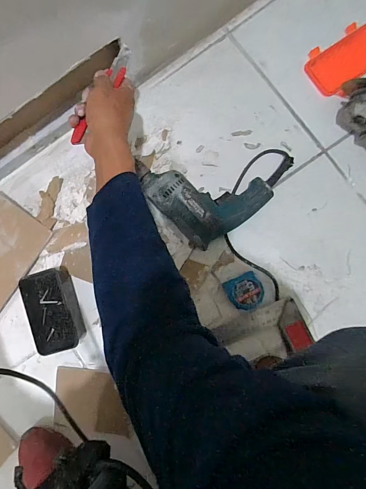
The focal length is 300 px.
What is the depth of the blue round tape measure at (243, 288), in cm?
53.5
